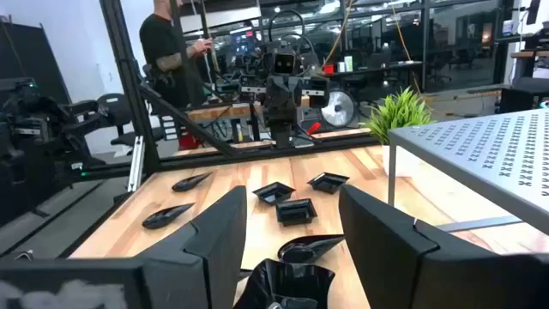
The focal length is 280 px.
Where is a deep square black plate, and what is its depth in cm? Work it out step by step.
Location: (273, 193)
Opposite edges: (260, 199), (290, 187)
Size in pixels = sqrt((290 - 260)^2 + (199 - 187)^2) = 32 px
Physical size: about 6.1 cm
Distance = focal length * physical size / size in pixels = 280 * 6.1 / 32 = 53.4 cm
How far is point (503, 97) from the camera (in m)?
2.992
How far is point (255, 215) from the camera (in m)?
0.486
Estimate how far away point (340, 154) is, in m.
0.721
